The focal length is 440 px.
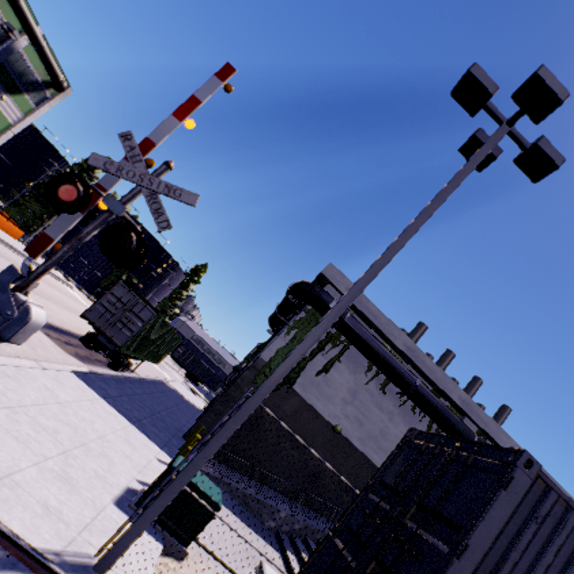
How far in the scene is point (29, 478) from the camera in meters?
6.55

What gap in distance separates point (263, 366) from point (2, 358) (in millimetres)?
11417

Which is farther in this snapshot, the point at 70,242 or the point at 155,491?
the point at 70,242

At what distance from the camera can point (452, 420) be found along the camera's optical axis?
19914 millimetres

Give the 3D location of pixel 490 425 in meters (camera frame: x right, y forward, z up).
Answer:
(10.57, 20.80, -7.18)

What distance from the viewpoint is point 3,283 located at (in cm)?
764

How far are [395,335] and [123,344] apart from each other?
1265 cm

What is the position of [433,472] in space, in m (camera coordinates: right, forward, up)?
(1.67, 4.57, -2.11)

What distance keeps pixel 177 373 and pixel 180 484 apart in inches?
2545

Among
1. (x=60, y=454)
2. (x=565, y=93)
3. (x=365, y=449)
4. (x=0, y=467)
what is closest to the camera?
(x=0, y=467)

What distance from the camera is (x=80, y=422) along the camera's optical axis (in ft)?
34.9

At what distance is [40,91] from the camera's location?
4879 cm

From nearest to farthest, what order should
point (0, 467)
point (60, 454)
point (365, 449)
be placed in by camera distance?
1. point (0, 467)
2. point (60, 454)
3. point (365, 449)

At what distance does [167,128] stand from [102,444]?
7.14 metres

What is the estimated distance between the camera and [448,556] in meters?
3.34

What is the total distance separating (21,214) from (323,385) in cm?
6045

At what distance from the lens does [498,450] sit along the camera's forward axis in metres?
3.92

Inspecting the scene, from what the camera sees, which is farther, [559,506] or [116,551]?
[116,551]

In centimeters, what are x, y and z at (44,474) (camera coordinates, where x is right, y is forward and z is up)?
(-374, 699, -297)

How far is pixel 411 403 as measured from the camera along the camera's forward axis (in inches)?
848

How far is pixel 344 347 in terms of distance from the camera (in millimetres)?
21639

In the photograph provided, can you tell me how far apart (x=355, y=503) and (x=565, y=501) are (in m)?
2.80

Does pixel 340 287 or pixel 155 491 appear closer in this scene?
pixel 155 491
